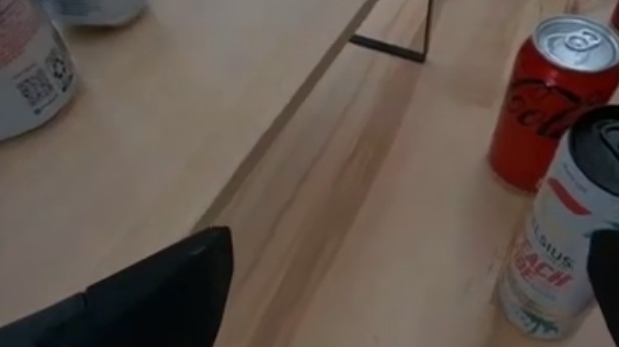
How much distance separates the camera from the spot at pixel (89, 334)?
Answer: The camera is 66 mm from the spot at pixel (89, 334).
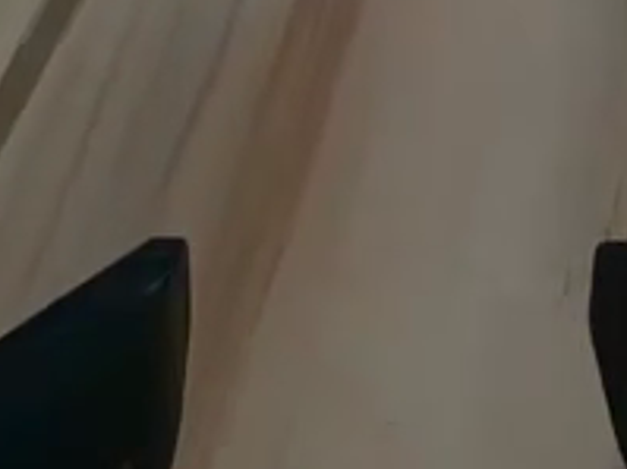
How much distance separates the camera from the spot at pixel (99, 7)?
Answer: The camera is 411 mm from the spot at pixel (99, 7).
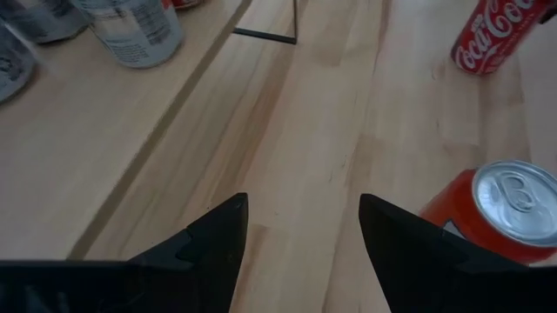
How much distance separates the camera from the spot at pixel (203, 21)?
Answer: The camera is 228 mm from the spot at pixel (203, 21).
